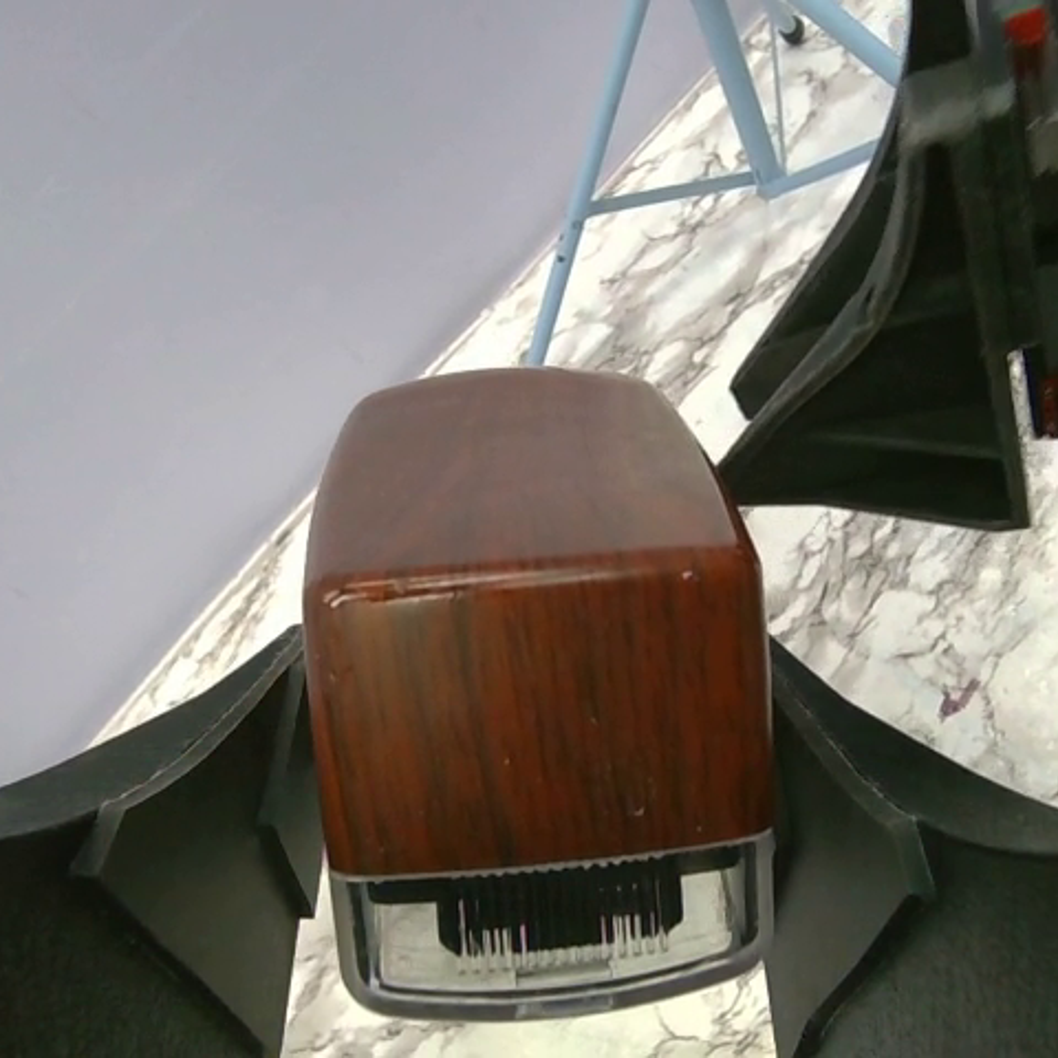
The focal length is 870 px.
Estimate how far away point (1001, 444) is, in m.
0.187
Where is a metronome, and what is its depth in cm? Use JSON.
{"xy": [536, 642], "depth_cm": 10.0}
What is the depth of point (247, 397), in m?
0.680
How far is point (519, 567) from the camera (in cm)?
10.0
